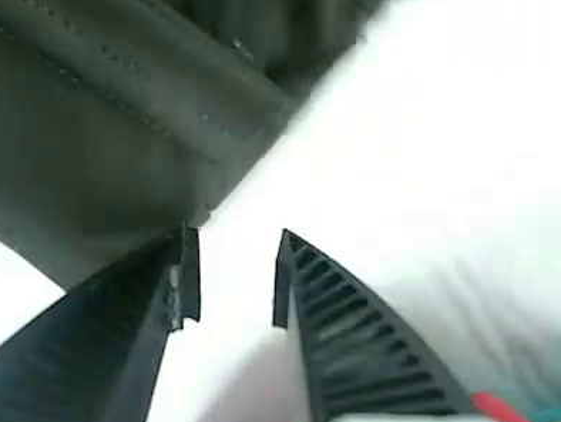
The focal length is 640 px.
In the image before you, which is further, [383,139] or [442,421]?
[383,139]

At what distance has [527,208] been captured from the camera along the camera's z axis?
156mm

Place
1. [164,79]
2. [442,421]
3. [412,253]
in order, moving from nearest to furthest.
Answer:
1. [442,421]
2. [164,79]
3. [412,253]

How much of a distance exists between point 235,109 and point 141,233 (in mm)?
36

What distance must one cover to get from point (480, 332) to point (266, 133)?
0.255 ft

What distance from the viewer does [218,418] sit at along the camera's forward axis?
0.176 metres

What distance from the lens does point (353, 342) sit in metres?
0.100

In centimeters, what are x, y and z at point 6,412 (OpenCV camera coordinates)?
(-3.5, 2.6, 8.2)

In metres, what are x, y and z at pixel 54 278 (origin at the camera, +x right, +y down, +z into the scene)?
(-0.053, 0.016, 0.150)

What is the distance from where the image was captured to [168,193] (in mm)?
143

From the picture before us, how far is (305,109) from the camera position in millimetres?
140

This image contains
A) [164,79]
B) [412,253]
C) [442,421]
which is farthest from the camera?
[412,253]

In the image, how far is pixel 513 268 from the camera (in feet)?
0.536

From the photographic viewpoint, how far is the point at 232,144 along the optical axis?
140mm

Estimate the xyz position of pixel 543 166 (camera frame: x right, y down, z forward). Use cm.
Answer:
(6.0, -1.0, 15.2)

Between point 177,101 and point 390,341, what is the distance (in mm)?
67

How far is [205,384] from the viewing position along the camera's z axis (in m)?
0.171

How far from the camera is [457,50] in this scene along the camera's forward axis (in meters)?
0.138

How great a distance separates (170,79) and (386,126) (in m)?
0.049

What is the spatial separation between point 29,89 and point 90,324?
0.057 meters

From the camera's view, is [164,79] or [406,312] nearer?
[164,79]

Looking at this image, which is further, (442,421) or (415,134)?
(415,134)

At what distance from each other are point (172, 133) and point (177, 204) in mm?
17
